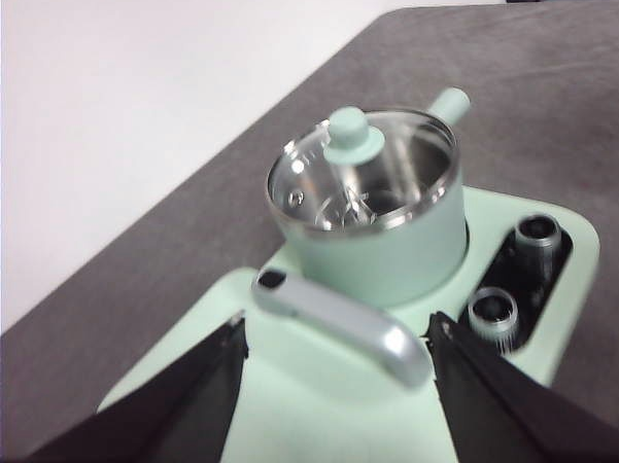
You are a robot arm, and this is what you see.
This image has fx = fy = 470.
### How much distance separates the camera from the chrome handle?
Somewhere near 29.2 cm.

### Is the gripper to the left of the small steamer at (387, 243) in the image? True or false?
True.

### How much lateral travel brings the tool tip in line with the chrome handle?
It comes to 0.5 cm right.

### Along the approach direction, how far must the gripper still advance to reach the small steamer?
Around 19.5 cm to go.

